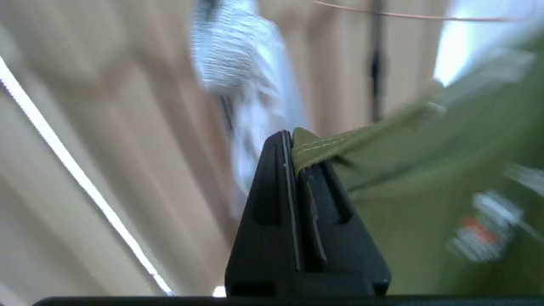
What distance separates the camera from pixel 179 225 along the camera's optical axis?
68.6 cm

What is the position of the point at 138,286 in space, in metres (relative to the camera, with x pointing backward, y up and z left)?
(-0.691, -0.333, 0.324)

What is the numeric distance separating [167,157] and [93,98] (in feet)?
0.59

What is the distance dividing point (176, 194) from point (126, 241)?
0.15m

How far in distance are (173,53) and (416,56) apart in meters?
0.80

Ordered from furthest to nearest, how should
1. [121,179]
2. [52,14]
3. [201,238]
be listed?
1. [201,238]
2. [121,179]
3. [52,14]

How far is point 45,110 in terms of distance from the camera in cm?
45.5

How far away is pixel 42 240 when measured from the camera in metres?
0.54

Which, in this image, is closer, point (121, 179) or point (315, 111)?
point (121, 179)

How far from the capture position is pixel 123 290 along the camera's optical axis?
2.237 feet

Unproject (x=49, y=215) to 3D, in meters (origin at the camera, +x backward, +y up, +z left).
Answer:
(-0.523, -0.119, 0.414)

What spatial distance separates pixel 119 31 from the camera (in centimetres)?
47.1

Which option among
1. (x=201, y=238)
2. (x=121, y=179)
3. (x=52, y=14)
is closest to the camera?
(x=52, y=14)

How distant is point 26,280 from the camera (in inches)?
21.93

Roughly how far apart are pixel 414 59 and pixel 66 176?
1.02 metres

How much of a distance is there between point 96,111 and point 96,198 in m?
0.18

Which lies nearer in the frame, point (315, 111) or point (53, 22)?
point (53, 22)

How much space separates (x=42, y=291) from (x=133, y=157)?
0.35 m

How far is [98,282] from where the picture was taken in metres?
0.64

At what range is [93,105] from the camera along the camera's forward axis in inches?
19.53

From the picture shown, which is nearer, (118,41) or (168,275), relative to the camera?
(118,41)

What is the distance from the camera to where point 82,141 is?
505 millimetres

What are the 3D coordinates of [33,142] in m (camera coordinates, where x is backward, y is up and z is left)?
(-0.461, 0.017, 0.391)
